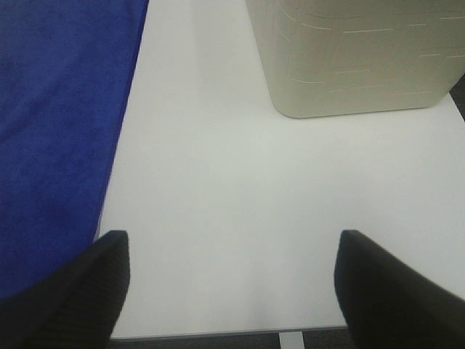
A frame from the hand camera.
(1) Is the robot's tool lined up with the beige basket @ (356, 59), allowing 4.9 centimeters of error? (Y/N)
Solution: N
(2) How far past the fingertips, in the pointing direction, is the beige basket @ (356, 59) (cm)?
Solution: Close to 21.6 centimeters.
